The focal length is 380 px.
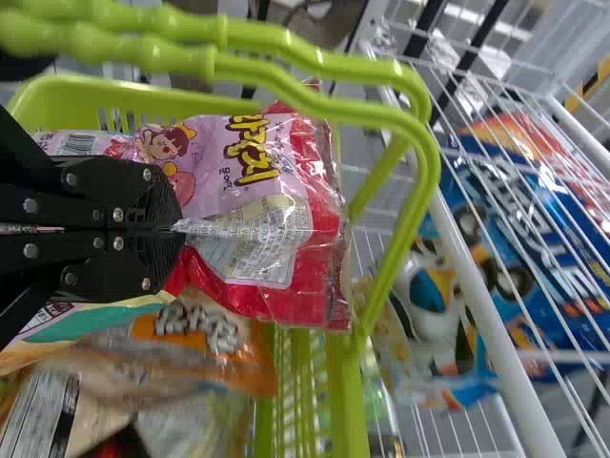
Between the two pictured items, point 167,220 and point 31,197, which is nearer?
point 31,197

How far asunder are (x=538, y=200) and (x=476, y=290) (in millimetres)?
207

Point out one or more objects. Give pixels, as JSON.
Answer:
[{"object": "orange snack bag", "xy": [204, 335]}]

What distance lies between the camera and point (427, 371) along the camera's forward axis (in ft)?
1.295

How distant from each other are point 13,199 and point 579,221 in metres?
0.401

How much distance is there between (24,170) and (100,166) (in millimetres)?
23

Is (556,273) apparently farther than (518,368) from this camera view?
Yes

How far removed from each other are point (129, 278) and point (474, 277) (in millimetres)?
168

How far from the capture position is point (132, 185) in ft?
0.441

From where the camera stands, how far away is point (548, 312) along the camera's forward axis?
1.028 feet

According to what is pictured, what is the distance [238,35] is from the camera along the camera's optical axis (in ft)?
0.387

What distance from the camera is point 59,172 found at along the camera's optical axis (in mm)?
106

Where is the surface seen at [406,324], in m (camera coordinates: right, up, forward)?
(0.109, -0.111, 0.422)

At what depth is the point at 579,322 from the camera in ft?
0.981

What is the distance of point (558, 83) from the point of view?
1.455ft

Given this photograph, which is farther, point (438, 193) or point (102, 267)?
point (438, 193)

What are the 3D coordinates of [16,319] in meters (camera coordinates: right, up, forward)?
(-0.077, -0.024, 0.098)

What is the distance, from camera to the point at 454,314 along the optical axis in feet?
1.231
